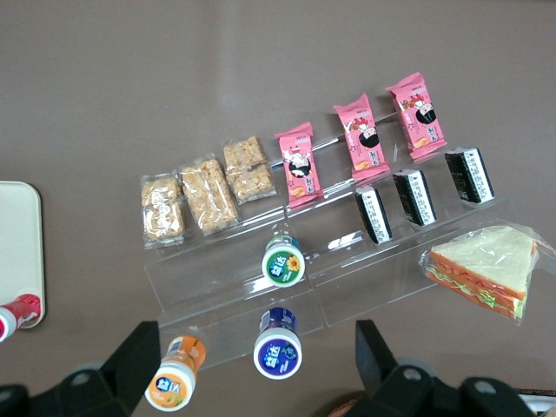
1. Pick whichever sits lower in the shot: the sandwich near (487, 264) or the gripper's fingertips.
The gripper's fingertips.
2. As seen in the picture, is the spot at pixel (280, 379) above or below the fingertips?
Below.
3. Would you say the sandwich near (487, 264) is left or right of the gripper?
Right.
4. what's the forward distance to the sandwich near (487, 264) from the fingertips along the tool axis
21.6 cm.
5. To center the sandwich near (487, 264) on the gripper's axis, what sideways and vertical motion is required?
Right by 24.0 cm and down by 3.7 cm.
